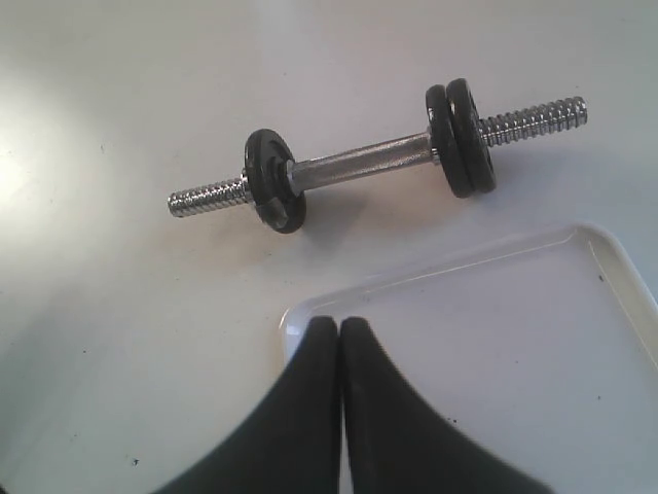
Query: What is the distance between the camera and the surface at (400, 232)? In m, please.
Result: Around 0.449 metres
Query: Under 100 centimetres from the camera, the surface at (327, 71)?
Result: Yep
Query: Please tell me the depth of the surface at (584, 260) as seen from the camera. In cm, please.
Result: Around 39.3 centimetres
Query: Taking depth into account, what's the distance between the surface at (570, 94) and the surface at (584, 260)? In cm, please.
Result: Around 17.8 centimetres
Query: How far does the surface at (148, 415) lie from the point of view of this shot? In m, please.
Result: Around 0.417 metres
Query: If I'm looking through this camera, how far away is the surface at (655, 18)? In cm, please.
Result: Around 50.7 centimetres
